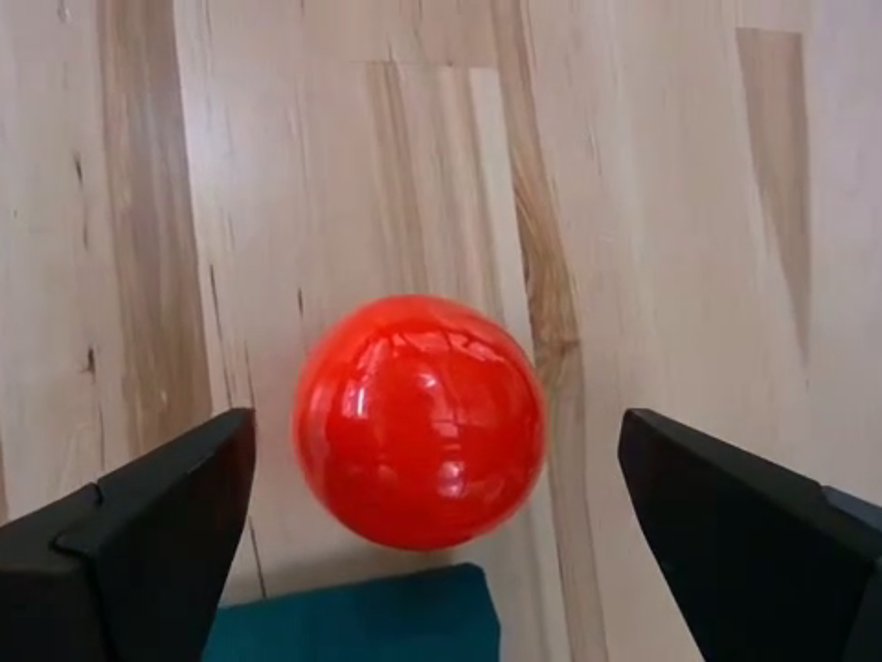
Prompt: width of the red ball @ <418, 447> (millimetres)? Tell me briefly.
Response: Somewhere near 56mm.

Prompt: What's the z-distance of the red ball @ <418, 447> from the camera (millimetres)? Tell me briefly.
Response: Depth: 124mm.

